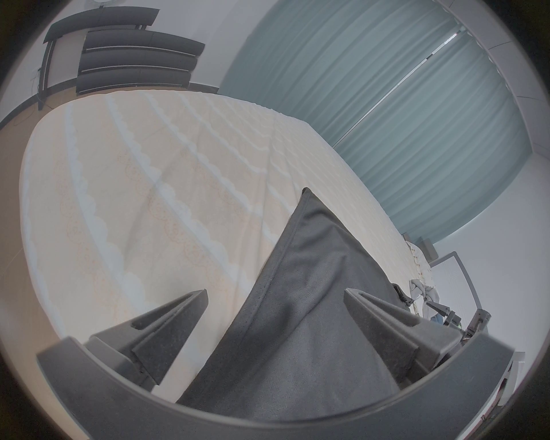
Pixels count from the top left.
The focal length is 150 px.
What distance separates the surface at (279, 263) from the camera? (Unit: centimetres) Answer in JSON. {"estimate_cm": 17.1}
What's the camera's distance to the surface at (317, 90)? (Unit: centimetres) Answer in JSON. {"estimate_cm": 114.5}
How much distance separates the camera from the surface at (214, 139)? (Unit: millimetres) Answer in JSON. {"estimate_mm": 234}
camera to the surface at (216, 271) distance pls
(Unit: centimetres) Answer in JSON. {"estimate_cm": 12.8}
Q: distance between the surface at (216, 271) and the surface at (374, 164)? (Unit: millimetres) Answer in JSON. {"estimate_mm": 1656}
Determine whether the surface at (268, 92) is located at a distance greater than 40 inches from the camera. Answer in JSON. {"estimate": true}
